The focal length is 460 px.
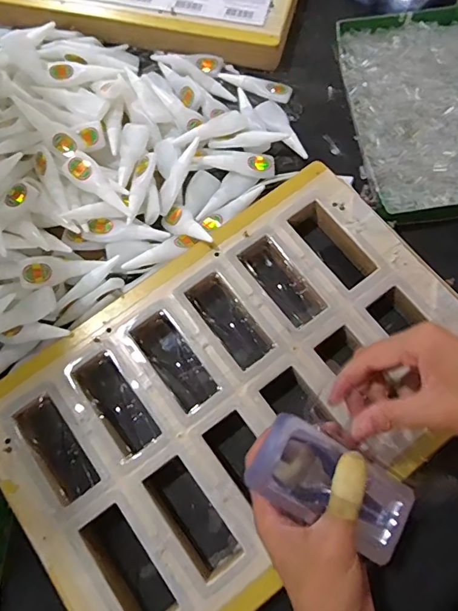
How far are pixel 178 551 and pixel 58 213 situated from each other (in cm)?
32.3

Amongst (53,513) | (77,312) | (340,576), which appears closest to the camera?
(340,576)

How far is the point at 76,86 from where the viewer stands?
0.509 metres

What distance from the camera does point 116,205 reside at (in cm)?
45.8

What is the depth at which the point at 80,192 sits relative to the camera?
1.535 ft

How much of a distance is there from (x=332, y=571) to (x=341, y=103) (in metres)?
0.475

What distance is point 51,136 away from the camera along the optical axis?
0.469m

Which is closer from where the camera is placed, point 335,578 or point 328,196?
point 335,578

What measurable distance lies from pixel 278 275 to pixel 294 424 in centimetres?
17.0

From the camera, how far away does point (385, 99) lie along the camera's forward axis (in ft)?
1.673

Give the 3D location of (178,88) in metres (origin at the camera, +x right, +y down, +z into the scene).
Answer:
(-0.059, -0.254, 0.534)

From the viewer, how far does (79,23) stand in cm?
55.7

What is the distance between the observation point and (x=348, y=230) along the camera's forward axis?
0.442m

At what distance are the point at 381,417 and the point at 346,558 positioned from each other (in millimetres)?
87

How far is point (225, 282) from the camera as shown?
1.408 feet

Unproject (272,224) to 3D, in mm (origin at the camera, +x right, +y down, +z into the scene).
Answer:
(43, -79, 444)

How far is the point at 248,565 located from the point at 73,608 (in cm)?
13.9

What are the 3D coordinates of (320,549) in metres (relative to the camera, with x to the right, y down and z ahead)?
(0.056, 0.149, 0.279)

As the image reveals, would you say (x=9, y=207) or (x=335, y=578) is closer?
(x=335, y=578)

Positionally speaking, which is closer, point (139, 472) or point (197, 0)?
point (139, 472)

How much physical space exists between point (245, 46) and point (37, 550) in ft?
1.818

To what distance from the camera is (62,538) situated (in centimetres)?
37.0

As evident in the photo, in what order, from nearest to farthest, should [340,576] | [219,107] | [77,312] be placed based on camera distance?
[340,576] < [77,312] < [219,107]
